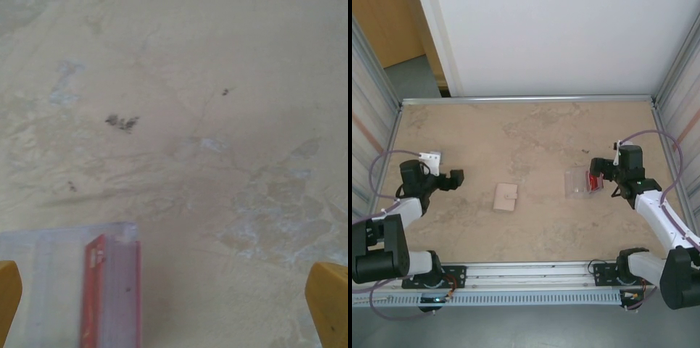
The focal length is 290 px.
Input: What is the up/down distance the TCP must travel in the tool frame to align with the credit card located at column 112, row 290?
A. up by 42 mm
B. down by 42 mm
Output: B.
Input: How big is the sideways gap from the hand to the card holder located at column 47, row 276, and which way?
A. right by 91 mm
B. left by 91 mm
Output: B.
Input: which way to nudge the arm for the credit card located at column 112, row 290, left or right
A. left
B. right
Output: A.
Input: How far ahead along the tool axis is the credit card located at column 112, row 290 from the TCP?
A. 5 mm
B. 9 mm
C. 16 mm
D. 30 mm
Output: D.
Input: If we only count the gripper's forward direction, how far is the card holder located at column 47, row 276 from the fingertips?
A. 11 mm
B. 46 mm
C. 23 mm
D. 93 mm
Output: D.
